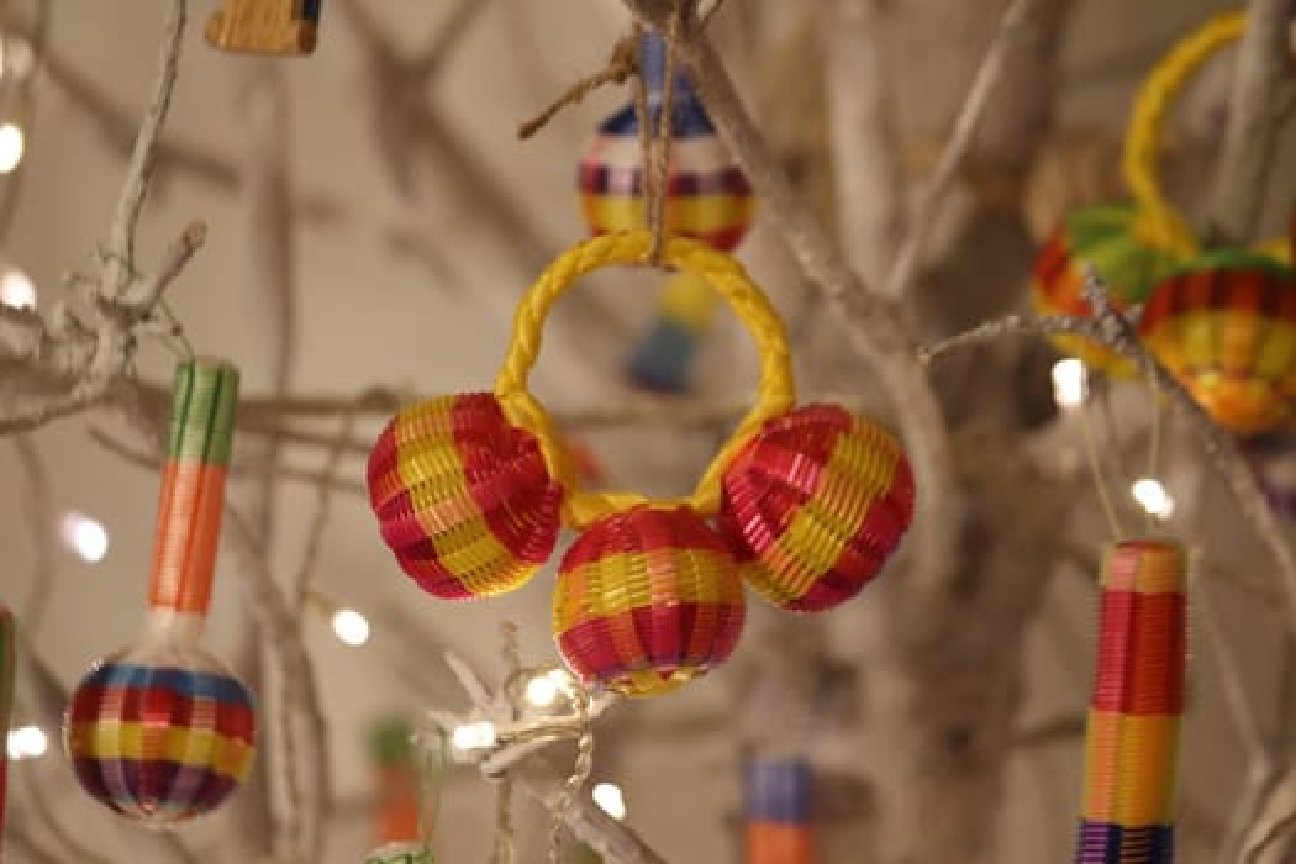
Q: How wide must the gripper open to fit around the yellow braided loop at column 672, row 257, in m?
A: Roughly 0.066 m.
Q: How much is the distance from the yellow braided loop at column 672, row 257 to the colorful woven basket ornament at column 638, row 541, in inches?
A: Estimated: 2.8 in.
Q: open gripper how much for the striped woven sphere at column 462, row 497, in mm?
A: Looks like 47 mm.
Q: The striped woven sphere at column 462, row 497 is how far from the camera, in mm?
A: It's 638 mm away.
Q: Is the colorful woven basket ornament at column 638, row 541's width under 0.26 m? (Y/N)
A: Y.
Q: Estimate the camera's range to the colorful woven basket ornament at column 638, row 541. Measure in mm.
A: The depth is 628 mm.
